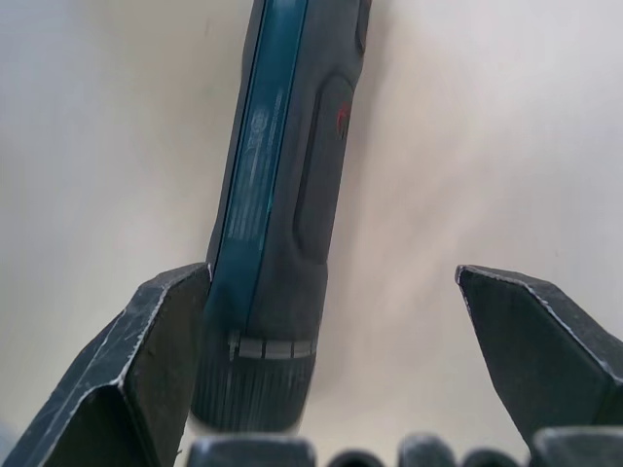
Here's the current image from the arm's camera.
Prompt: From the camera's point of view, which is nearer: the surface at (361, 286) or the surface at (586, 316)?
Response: The surface at (586, 316)

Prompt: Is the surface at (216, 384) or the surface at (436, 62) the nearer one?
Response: The surface at (216, 384)

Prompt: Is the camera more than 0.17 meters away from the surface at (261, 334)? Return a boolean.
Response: False

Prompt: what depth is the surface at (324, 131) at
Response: 0.112 meters

